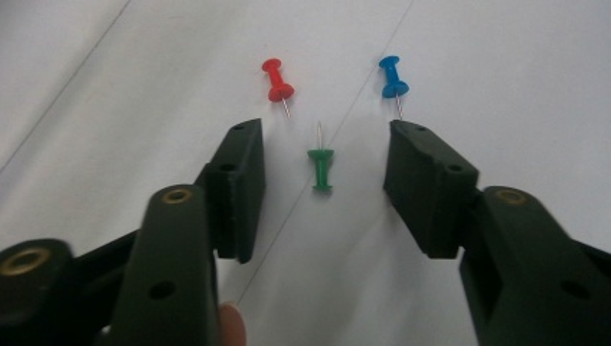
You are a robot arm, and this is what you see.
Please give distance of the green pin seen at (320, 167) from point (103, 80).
8.5 cm.

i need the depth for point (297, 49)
11.7 cm.

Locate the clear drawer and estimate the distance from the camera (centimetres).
I can't tell, because I don't see any clear drawer.

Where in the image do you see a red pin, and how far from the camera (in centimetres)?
(277, 81), 11.0 cm

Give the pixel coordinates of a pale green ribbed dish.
I don't see the pale green ribbed dish anywhere in the frame.

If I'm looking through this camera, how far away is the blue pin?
11.2 cm.

